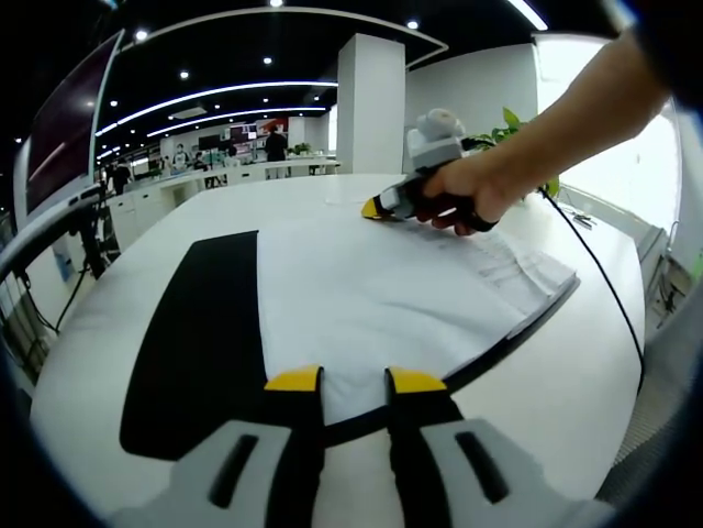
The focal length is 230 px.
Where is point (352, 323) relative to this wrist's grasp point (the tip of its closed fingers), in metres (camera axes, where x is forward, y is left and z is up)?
(0.040, 0.005, 0.017)

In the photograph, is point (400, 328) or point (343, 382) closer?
point (343, 382)

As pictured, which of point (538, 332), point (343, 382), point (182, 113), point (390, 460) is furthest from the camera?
point (182, 113)

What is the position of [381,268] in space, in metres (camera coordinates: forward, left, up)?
(0.219, -0.026, -0.005)

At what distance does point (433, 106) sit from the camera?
279.8 centimetres

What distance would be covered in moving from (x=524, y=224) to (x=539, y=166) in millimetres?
352

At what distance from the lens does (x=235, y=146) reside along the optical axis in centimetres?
380.7

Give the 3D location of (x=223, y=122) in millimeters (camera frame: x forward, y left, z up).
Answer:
(4973, 3759, 4059)

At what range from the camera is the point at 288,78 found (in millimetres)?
3616

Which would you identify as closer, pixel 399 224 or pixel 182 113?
pixel 399 224

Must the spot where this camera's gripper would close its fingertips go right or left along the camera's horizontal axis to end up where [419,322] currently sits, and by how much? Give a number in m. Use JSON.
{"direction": "right", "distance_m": 0.042}

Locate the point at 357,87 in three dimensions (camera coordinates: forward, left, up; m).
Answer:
(2.192, -0.043, 2.112)

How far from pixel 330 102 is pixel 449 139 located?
272.44 inches

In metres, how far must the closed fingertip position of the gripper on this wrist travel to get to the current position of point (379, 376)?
0.012

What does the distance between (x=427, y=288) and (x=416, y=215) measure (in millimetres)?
152

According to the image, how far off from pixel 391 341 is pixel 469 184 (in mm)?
184

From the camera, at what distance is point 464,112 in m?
2.339

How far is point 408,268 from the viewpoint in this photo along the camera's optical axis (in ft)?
0.713

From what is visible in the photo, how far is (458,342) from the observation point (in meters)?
0.134

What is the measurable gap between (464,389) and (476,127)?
3.153m

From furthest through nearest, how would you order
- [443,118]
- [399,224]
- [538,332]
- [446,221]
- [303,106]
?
[303,106]
[399,224]
[446,221]
[443,118]
[538,332]

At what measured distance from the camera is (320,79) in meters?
3.803

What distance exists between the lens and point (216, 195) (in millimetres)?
686

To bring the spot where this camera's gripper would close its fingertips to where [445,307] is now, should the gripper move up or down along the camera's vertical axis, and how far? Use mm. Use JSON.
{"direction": "up", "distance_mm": 25}

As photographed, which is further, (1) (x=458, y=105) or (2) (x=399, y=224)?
(1) (x=458, y=105)

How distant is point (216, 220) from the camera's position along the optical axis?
1.308 feet

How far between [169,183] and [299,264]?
8.047ft
